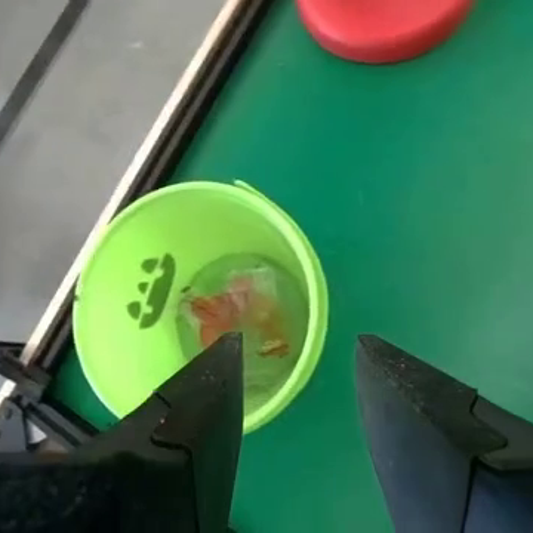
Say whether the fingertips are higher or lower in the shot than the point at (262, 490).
Higher.

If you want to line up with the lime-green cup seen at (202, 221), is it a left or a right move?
Left.

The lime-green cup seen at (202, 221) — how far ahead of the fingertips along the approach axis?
22.3 centimeters.

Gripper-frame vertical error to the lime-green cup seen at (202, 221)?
Down 2.5 centimeters.

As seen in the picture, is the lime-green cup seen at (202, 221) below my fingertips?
No.

